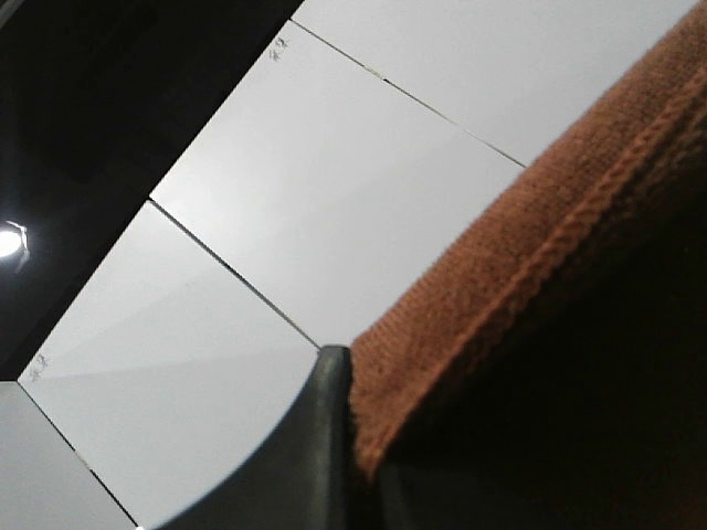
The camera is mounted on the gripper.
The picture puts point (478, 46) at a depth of 34.3 inches.
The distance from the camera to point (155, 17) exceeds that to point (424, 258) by 96.5 inches.
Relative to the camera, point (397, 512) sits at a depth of 2.4 inches.
